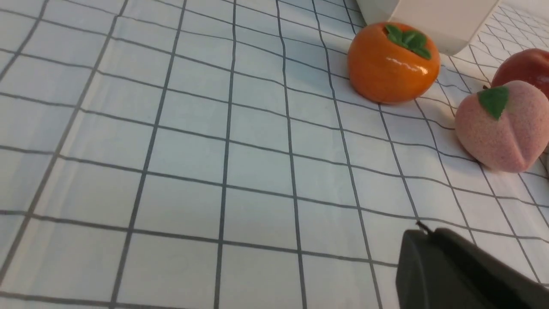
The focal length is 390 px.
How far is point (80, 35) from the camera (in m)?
0.28
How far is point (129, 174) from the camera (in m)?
0.22
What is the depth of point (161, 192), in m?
0.22
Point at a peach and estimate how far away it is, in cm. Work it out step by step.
Position in the image: (502, 115)
Edges: (502, 85), (502, 170)
Span in pixels = 170 - 85 = 85 px
Real span ≈ 7.5 cm
Depth = focal length · real span / span in pixels = 390 · 7.5 / 85 = 34.4 cm
